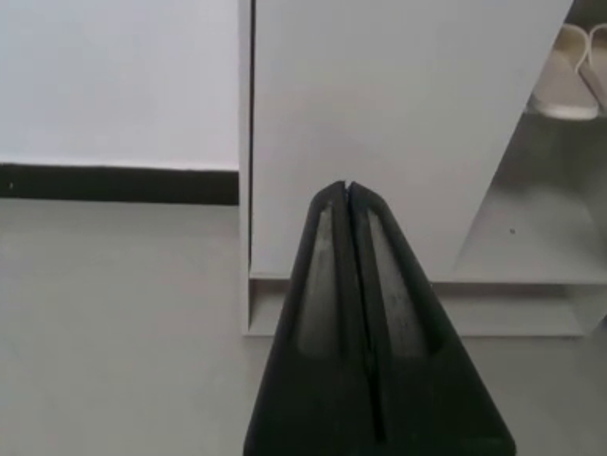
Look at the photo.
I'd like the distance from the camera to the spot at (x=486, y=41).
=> About 334 millimeters.
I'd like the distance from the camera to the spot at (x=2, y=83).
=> About 567 millimeters.
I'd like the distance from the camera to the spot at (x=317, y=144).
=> About 380 millimeters.
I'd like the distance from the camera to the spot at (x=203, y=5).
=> About 523 millimeters.
